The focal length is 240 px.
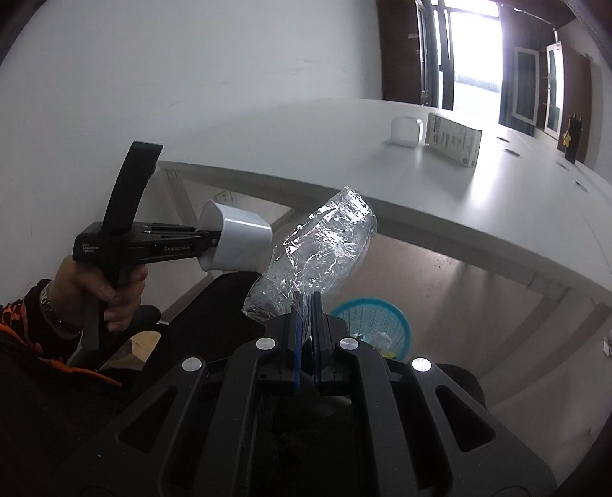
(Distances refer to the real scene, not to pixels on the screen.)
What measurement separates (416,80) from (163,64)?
234.5 centimetres

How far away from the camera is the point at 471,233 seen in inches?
8.25

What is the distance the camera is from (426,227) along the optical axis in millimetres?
243

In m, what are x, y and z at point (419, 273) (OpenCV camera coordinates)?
(0.583, 0.163, 1.091)

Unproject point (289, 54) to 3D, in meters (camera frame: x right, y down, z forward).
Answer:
(-0.085, -1.050, 1.006)

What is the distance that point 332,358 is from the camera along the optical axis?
0.258ft

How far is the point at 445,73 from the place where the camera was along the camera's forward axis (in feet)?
7.253

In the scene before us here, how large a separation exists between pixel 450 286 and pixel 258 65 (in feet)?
4.733

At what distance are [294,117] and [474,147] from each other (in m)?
0.624

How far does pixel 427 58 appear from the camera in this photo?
1895mm

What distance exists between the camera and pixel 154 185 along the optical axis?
2.373 ft

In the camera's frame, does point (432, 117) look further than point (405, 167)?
Yes

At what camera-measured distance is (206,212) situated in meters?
0.226

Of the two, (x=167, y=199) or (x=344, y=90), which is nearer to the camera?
(x=167, y=199)

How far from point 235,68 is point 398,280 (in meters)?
1.264

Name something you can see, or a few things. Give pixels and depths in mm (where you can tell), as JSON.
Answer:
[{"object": "crumpled clear plastic bottle", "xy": [318, 255]}, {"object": "bin", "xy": [371, 321], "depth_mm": 776}]

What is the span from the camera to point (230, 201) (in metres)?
1.109

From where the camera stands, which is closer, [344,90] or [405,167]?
[405,167]
